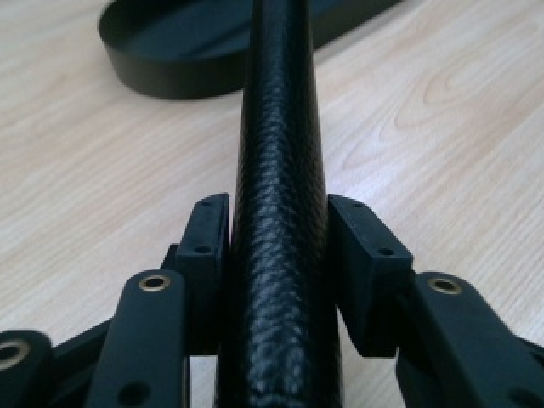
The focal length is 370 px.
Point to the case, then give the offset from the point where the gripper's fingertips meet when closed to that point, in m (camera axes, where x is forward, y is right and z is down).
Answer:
(279,211), offset (-0.028, 0.001, -0.006)

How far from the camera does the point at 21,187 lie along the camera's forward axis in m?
0.205

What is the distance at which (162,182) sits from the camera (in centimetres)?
20.4

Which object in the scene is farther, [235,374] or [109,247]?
[109,247]

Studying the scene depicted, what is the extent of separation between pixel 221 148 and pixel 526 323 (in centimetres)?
16.5

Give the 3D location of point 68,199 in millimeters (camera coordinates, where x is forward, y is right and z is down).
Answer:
(198, -114, -2)

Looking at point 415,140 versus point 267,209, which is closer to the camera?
point 267,209

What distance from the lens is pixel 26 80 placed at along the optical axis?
0.278 meters

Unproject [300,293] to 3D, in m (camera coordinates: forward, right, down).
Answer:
(0.075, 0.005, 0.018)

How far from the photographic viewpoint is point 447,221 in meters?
0.180

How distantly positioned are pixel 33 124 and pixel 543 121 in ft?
1.043

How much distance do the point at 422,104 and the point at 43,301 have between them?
235 mm

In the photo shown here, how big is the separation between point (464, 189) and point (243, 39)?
0.202 metres

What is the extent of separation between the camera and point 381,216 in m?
0.183

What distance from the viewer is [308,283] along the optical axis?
0.077 m

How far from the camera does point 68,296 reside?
162 mm

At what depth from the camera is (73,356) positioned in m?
0.061

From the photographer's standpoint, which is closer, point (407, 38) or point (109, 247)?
point (109, 247)
